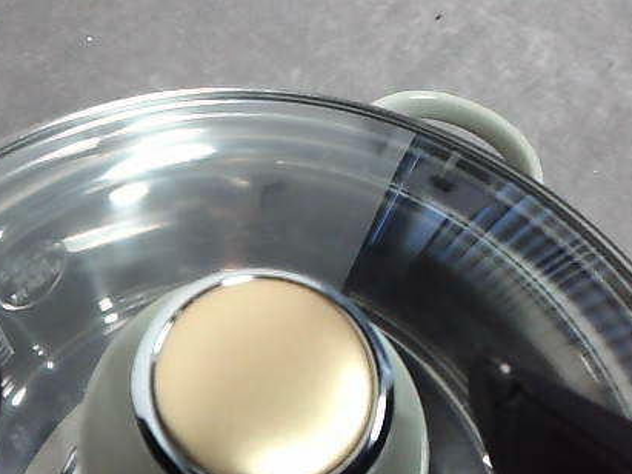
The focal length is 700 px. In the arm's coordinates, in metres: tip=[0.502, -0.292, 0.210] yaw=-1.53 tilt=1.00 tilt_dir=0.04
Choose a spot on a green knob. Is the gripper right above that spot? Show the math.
Green knob: pixel (256, 437)
Going straight down, the gripper lands at: (235, 374)
Offset right in the image ≈ 0.003 m
Offset up in the image ≈ -0.014 m
Image right, in the arm's axes = (cos(yaw), sin(yaw)) = (cos(-1.53), sin(-1.53)) = (0.041, -0.999)
Image up, in the arm's axes = (-sin(yaw), cos(yaw)) = (0.999, 0.041)
Move = offset right * image right + offset up * image up = 0.003 * (0.041, -0.999) + (-0.014) * (0.999, 0.041) = (-0.014, -0.004) m
Target = tip + move = (0.502, -0.292) + (-0.014, -0.004) = (0.488, -0.296) m
Length of the move = sqrt((-0.014)^2 + (-0.004)^2) = 0.015 m
Lined up (within 0.02 m)? 0.015 < 0.02, so yes
